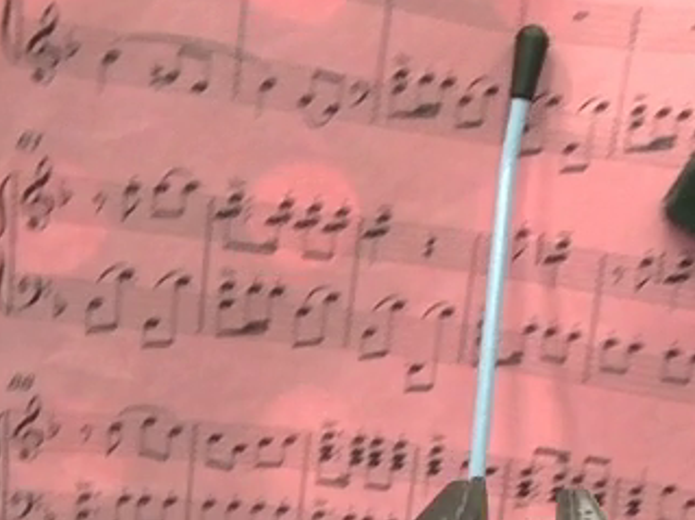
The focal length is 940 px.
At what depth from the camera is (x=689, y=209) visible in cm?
15.3

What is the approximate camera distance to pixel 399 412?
18.3 centimetres

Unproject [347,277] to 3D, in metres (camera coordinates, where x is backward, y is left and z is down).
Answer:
(-0.179, -0.001, 0.003)

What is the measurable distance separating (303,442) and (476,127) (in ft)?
0.222

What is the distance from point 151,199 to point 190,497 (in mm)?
55

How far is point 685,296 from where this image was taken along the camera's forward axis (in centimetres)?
16.3

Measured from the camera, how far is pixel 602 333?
0.561 feet

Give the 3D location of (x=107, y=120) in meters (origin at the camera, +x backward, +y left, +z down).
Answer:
(-0.173, 0.039, -0.023)

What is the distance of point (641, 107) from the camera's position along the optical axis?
16.7 cm

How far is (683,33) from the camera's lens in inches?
6.47

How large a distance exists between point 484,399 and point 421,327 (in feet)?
0.061

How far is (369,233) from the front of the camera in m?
0.178

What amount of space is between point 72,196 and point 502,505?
0.094m

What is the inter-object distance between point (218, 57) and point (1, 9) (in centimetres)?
3.4

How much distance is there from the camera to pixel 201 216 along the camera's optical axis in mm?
174

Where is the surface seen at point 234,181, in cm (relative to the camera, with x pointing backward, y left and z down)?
(-17.4, 1.9, -1.3)

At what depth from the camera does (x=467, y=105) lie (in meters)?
0.175
